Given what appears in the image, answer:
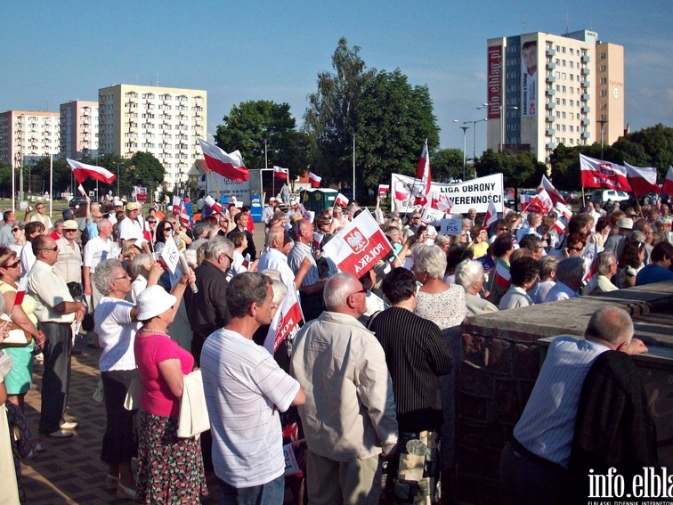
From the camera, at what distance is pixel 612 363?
340cm

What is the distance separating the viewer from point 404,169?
6738 centimetres

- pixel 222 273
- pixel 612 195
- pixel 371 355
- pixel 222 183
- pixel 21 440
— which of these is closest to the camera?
pixel 371 355

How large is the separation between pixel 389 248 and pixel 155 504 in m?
3.34

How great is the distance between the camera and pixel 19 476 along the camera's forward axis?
16.9 ft

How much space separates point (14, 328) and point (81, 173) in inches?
475

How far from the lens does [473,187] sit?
15851 mm

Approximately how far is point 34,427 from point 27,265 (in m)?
3.61

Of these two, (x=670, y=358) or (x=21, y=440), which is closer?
(x=670, y=358)

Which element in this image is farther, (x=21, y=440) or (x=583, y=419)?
(x=21, y=440)

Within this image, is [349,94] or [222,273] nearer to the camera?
[222,273]

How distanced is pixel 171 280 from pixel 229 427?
464 centimetres

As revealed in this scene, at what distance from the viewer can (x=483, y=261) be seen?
918 cm

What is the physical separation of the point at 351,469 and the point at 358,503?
0.20 meters

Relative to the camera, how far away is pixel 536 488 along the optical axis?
3691mm

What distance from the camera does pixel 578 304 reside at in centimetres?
560

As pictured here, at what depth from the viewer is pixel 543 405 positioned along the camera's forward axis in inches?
145

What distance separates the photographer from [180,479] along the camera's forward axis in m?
4.84

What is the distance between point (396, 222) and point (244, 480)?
910cm

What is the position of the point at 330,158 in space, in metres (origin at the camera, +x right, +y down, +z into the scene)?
(-0.54, -8.63, 69.56)

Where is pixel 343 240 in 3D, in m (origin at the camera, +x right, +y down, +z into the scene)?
(0.06, -0.11, 7.02)

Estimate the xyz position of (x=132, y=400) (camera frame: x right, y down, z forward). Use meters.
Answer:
(-1.49, 1.08, 5.49)

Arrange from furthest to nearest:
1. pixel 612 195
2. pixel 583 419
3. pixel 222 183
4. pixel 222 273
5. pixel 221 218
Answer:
pixel 612 195 → pixel 222 183 → pixel 221 218 → pixel 222 273 → pixel 583 419
